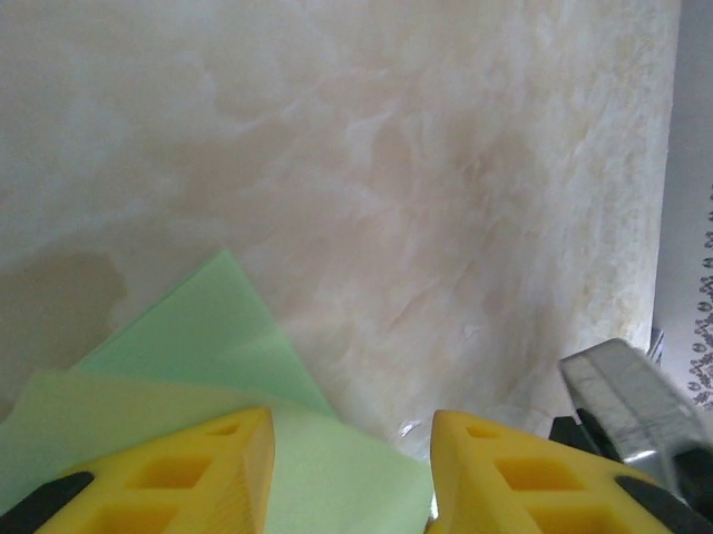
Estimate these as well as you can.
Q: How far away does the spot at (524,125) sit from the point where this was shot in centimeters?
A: The depth is 20.8 centimetres.
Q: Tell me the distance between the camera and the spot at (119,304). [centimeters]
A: Roughly 8.6 centimetres.
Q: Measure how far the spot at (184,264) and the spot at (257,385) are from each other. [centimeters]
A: Close to 3.6 centimetres.
